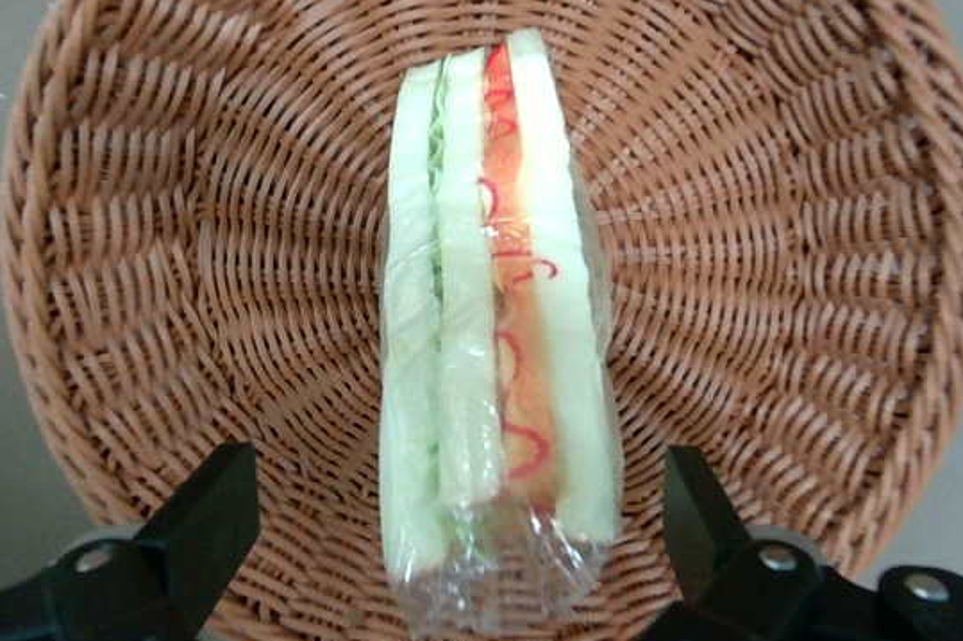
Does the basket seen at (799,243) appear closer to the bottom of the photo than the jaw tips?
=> No.
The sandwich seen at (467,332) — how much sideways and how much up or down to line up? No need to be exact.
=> 0 cm right, 3 cm up.
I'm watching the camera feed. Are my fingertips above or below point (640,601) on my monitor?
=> Above.
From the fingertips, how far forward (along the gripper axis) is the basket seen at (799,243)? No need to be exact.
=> ~9 cm.
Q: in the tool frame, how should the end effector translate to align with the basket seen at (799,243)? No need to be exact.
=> 11 cm right, 4 cm up.
